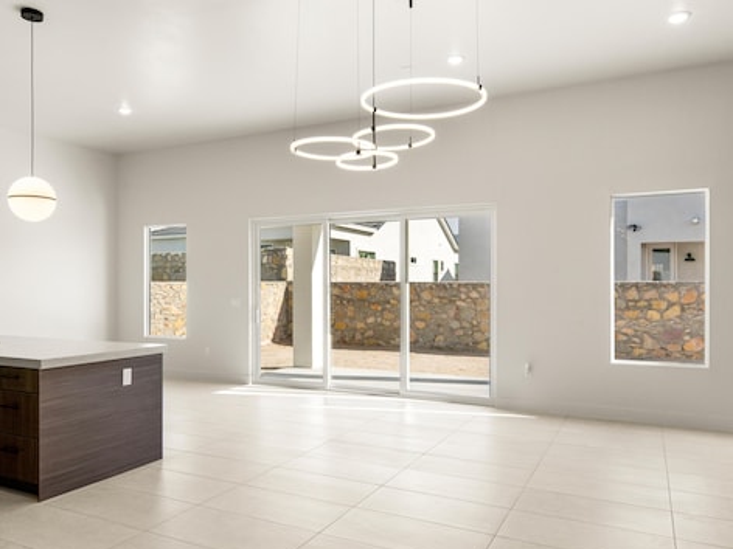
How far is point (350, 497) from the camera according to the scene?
3.59 meters

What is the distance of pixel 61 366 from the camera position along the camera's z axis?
348cm

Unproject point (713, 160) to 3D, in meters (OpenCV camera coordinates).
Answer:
(3.13, -1.03, 5.54)

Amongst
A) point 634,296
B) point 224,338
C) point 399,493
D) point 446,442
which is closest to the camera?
point 399,493

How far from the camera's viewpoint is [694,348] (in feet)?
18.7

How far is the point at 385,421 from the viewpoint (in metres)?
5.69

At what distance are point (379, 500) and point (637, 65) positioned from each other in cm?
456

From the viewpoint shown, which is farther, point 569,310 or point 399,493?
point 569,310

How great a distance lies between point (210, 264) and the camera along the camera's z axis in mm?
8099

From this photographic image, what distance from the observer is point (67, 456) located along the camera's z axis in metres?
3.54

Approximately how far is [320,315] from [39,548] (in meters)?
4.97

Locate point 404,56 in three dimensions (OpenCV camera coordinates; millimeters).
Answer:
(327, -1920, 5276)

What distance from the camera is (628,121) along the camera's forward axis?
5868mm

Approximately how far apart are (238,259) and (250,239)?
33 centimetres

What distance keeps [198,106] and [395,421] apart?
4.06 m

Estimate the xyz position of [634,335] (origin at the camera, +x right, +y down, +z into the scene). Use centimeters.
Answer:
(263, 61, 592)

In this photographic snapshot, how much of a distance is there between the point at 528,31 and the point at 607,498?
11.5 feet

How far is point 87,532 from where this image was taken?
296cm

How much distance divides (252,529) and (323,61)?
402 cm

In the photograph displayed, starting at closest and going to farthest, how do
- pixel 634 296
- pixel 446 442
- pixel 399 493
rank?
pixel 399 493 < pixel 446 442 < pixel 634 296

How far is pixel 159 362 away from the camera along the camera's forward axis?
429cm

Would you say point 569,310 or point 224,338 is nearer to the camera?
point 569,310

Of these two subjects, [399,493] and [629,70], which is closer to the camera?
[399,493]
